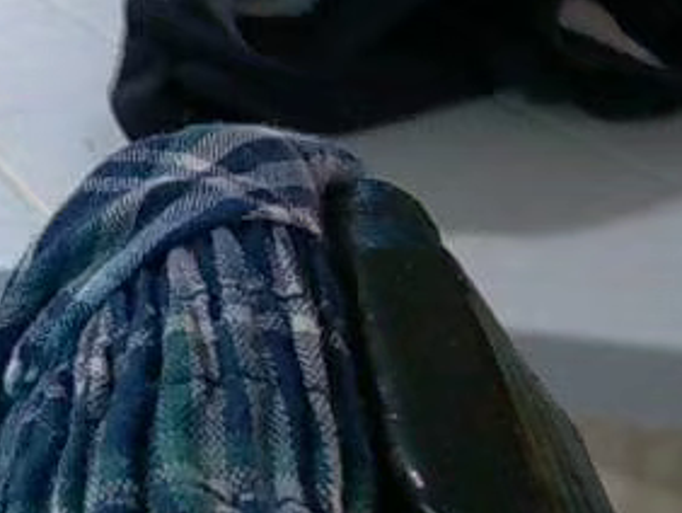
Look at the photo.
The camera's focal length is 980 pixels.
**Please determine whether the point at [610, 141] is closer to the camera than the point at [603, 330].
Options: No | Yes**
No

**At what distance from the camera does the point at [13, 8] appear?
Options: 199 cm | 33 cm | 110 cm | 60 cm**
60 cm

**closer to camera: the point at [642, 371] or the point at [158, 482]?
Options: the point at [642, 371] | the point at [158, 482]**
the point at [158, 482]

